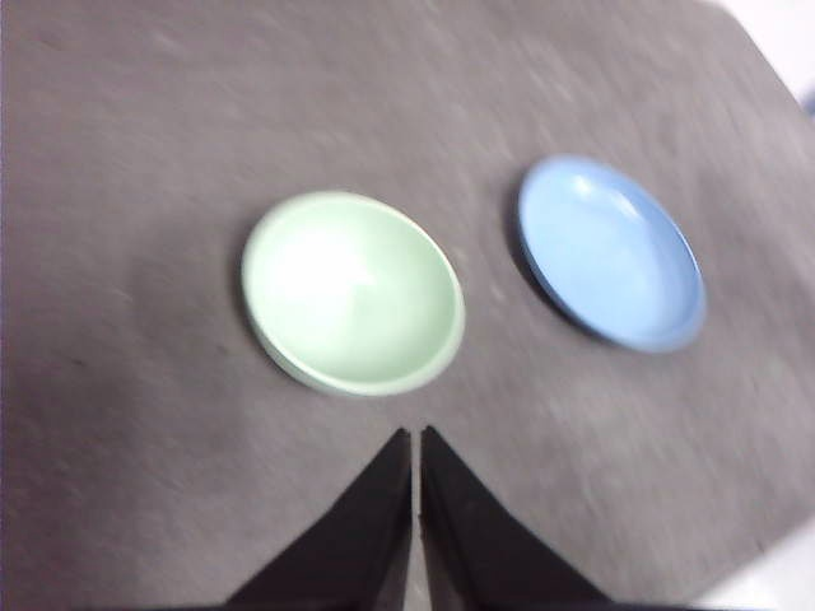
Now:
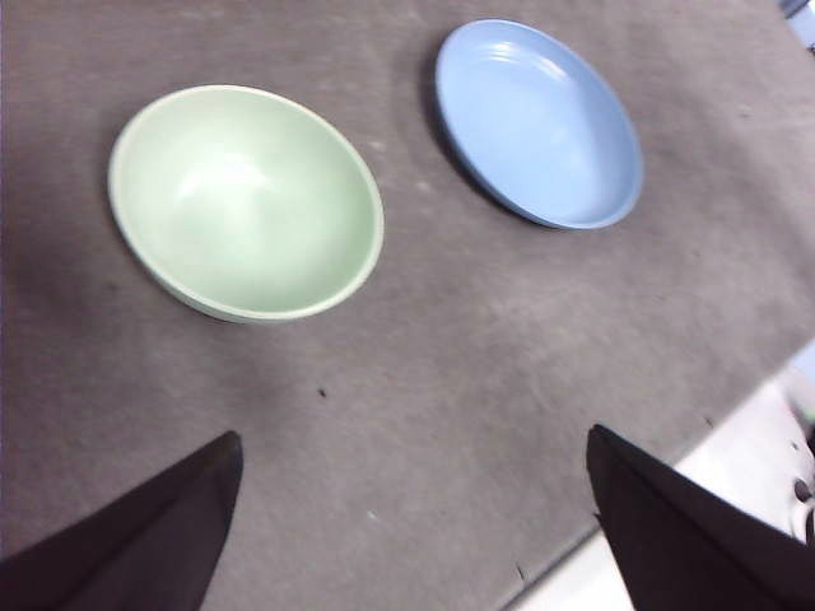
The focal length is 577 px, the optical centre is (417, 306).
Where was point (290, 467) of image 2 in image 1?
hidden
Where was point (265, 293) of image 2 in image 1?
[352, 368]
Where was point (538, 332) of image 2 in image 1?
[592, 439]
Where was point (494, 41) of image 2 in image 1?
[570, 175]
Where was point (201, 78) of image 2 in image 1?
[322, 186]
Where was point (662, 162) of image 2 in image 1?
[724, 294]
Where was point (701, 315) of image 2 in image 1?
[758, 445]
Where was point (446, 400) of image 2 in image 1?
[500, 490]
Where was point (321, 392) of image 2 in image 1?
hidden
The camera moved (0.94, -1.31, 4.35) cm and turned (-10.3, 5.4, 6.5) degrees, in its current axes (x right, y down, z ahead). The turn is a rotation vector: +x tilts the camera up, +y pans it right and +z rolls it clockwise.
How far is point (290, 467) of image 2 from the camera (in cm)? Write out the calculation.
Same point in image 1: hidden, so can't triangulate
Estimated depth ≈ 31.5 cm
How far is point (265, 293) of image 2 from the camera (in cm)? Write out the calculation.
Same point in image 1: (352, 368)
Lens distortion: small
Without the rotation = (352, 368) rotated by (10.3, -5.4, -6.5) degrees = (298, 274)
Shift in x = 298 - 265 = 33 px
Pixels from centre = 298 - 417 = -119 px
Depth = (focal length * move right - pixels from centre * move ahead) / shift = (577 * 0.94 - (-119) * 4.35) / 33 = (542.38 - (-517.65)) / 33 = 1060.03 / 33 = 32.1 cm
